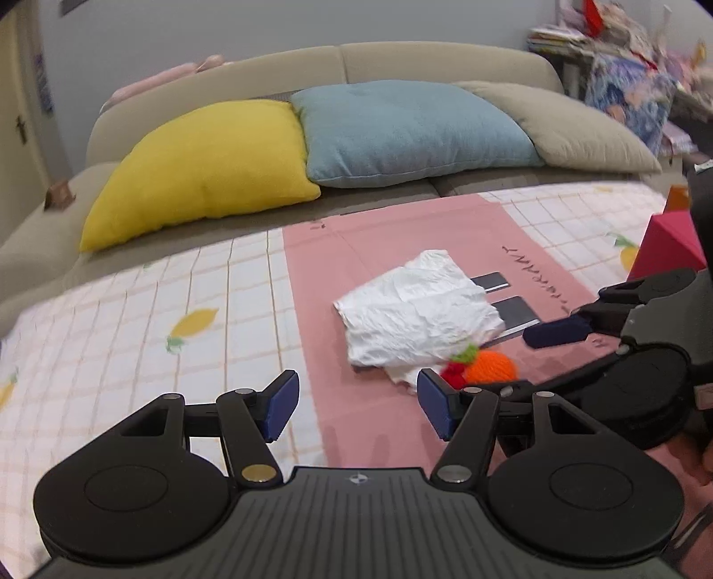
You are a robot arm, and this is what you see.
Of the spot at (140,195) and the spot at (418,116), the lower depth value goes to the spot at (140,195).
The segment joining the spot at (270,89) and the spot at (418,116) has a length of 68.6 centimetres.
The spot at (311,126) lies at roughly 49.8 centimetres from the camera.
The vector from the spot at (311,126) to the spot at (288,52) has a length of 70.8 centimetres.
